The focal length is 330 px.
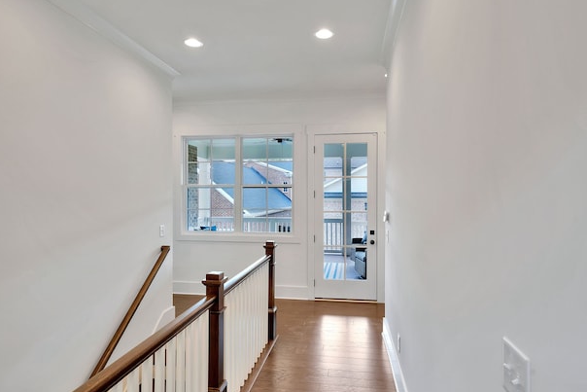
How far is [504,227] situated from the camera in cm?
80

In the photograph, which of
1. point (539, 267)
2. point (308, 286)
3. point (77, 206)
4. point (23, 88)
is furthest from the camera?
point (308, 286)

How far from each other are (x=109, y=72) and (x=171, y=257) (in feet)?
6.42

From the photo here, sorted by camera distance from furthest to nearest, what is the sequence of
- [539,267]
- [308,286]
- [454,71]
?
[308,286]
[454,71]
[539,267]

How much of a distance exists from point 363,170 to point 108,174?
3029mm

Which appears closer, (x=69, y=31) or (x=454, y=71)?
(x=454, y=71)

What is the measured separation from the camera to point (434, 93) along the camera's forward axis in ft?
4.78

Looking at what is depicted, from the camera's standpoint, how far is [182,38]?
2970mm

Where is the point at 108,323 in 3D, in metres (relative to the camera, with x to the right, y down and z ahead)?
(-1.54, 1.06, 2.76)

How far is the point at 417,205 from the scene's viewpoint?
6.00ft

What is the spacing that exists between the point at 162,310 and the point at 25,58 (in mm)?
2554

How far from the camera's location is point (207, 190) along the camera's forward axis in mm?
5001

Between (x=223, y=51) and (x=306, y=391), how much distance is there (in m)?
3.06

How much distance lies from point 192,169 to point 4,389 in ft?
11.4

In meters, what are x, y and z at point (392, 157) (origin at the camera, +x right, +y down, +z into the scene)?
(0.89, -0.35, 2.96)

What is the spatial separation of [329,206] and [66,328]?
3163 millimetres

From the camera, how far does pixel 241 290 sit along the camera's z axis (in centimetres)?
242

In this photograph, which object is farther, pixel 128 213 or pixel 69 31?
pixel 128 213

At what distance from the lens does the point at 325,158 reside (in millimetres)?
4576

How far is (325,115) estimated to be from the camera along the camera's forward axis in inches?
179

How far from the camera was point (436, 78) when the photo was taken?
1424 mm

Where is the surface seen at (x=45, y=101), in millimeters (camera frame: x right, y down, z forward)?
(-1650, -627, 2226)

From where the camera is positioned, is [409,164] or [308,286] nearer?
[409,164]
